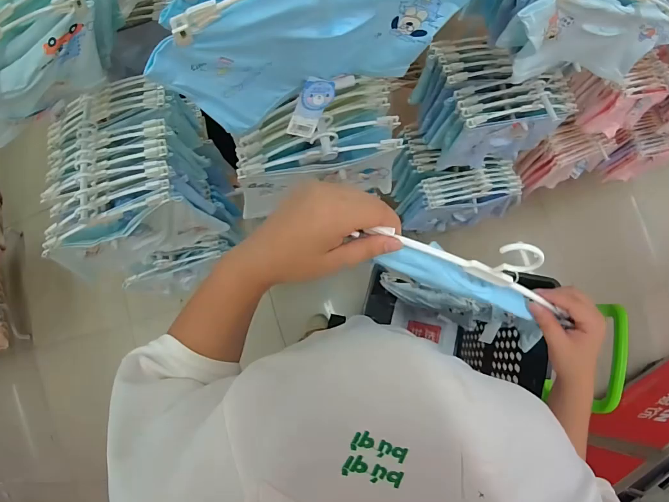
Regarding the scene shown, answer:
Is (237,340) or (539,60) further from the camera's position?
(539,60)

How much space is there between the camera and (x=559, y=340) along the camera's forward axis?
1.120 ft

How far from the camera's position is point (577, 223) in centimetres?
156.7

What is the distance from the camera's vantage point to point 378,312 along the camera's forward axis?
1431 millimetres

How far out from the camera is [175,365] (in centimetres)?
32.5

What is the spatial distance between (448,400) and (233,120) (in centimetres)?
33.0

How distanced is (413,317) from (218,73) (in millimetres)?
1234

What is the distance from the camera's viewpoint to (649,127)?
1.02 metres

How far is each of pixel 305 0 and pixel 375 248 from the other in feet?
0.72

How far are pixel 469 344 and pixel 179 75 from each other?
48.12 inches

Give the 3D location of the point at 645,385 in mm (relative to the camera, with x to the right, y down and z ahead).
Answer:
(1277, 615, 1224)

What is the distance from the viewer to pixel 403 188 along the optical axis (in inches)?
42.27

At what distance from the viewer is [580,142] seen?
3.411 feet

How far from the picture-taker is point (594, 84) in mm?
750

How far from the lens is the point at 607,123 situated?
806 millimetres

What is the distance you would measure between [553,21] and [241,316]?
47.0 centimetres

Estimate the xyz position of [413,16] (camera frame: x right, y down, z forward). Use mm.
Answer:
(72, -246, 357)

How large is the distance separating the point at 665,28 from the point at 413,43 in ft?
1.39

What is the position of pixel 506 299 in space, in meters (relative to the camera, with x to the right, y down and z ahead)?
(0.164, 0.048, 0.355)
